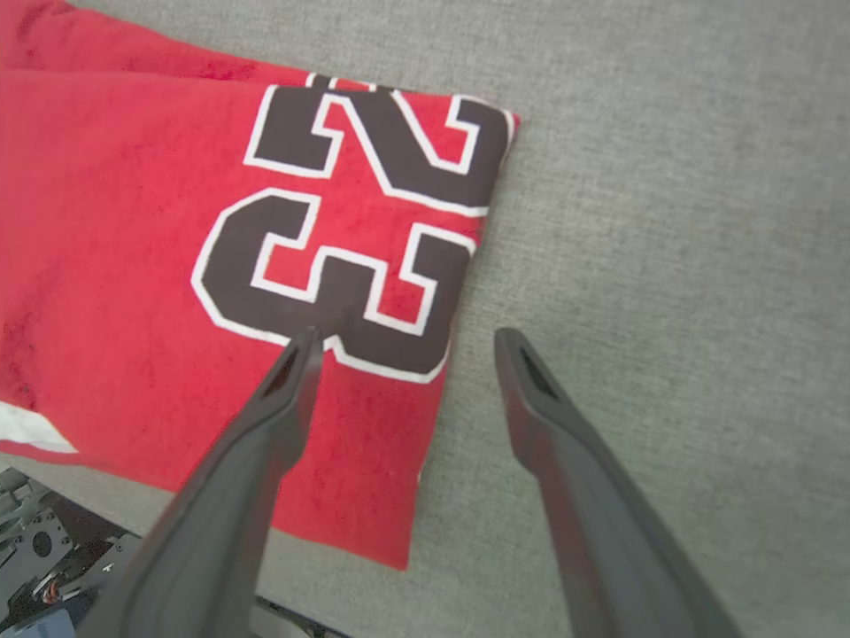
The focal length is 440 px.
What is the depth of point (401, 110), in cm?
13.0
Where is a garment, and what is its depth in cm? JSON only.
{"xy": [103, 265], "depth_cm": 14.3}
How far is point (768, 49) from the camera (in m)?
0.130
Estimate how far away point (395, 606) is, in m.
0.155
